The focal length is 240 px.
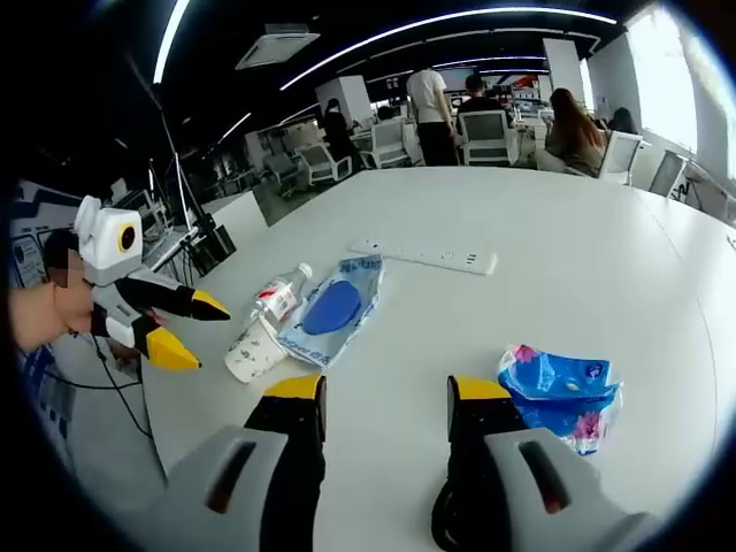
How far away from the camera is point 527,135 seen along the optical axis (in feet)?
7.04

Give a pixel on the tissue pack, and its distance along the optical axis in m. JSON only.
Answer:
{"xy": [561, 391], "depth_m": 0.155}

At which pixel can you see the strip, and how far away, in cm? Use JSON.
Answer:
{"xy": [426, 255], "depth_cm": 42.9}

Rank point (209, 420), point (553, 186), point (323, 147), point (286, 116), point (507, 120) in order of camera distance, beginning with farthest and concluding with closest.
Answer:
point (286, 116) → point (323, 147) → point (507, 120) → point (553, 186) → point (209, 420)

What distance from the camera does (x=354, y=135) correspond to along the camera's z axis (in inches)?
139.68

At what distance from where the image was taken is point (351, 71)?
4.38m

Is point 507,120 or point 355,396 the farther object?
point 507,120

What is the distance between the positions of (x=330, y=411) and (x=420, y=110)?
2527 millimetres

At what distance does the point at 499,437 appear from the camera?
52 mm

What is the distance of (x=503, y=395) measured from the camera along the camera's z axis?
78 millimetres

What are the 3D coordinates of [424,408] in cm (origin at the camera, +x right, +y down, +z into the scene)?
(4.4, 14.3, 21.5)

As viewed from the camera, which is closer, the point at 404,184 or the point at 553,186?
the point at 553,186

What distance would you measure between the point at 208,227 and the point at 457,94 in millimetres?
3127

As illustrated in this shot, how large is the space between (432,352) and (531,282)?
7.28 inches

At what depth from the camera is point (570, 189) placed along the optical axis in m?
0.52

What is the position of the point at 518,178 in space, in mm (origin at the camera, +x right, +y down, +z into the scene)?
(436, -286, 648)

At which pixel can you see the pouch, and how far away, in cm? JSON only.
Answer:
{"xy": [335, 308], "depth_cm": 35.9}

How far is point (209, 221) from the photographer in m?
0.71

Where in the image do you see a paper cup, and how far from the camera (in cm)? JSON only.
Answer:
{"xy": [253, 352], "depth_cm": 26.6}

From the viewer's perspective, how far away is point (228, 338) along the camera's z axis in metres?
0.37

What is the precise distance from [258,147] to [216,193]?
144.9 centimetres
